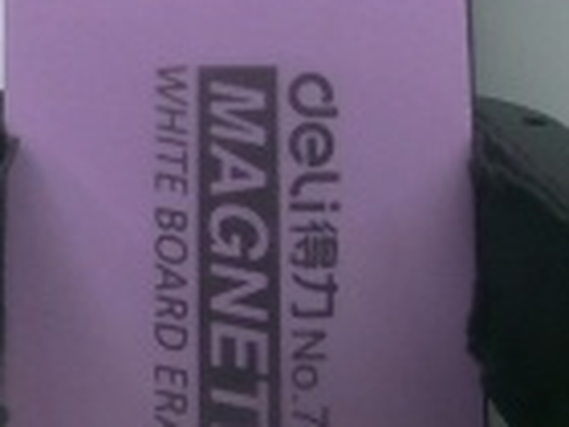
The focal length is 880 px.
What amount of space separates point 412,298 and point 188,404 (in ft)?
0.073

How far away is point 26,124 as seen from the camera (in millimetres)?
82

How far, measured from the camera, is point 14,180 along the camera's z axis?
0.269 feet

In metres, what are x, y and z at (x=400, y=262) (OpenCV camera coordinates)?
(0.010, 0.004, 0.084)

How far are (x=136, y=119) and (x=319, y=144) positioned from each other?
17mm

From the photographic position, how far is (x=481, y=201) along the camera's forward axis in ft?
0.278

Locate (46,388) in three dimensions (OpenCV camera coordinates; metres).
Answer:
(-0.022, 0.016, 0.081)

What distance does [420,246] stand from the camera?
84mm

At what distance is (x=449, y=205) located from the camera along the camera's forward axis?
0.085 m

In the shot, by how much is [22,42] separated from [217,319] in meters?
0.032

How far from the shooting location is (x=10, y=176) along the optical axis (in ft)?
0.269

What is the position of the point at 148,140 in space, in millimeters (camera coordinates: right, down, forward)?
(-13, -7, 82)

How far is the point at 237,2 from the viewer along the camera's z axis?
0.083 meters

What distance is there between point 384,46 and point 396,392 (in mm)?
32

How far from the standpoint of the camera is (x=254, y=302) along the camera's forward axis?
8.2 centimetres

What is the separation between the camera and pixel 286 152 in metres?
0.083

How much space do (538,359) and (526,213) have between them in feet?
0.040

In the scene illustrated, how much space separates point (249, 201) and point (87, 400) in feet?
0.077
